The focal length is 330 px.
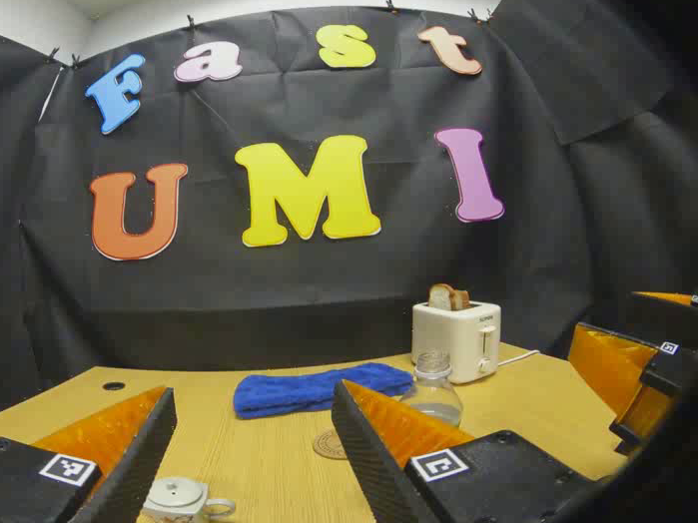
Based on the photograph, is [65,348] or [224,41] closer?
[65,348]

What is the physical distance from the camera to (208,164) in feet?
2.382

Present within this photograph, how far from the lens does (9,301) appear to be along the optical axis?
49.9cm

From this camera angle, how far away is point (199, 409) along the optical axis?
0.463m

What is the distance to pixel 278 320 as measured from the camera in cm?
70.6

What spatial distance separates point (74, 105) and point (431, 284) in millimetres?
1285

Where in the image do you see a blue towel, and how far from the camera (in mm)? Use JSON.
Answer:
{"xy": [319, 388], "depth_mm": 510}

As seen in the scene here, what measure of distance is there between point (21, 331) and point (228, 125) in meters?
0.925

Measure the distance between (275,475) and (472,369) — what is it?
1.265 ft

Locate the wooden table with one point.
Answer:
(271,511)

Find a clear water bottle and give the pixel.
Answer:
(433,383)

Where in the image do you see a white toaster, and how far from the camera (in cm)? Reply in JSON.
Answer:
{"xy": [456, 339], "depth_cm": 52.6}

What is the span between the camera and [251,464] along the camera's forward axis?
0.312m

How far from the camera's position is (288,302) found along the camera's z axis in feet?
2.335

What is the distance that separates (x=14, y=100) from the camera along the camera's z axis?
472 millimetres

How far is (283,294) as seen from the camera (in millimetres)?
714

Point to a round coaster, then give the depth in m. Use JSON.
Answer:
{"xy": [328, 444], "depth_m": 0.365}

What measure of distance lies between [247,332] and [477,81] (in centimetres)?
109.4

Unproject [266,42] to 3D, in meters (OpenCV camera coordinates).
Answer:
(-0.197, -0.811, 0.786)

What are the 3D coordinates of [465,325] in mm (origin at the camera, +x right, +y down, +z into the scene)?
(206, 120, 513)

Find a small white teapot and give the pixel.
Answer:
(181, 502)

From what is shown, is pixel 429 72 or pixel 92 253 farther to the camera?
pixel 429 72
